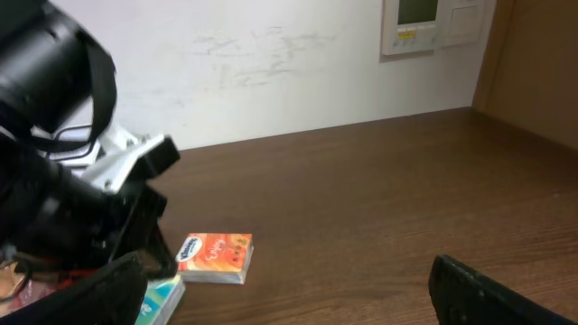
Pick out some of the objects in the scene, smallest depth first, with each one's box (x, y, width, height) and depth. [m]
orange tissue packet: [176, 233, 77, 51], 0.298 m
white wall thermostat: [382, 0, 61, 55], 0.582 m

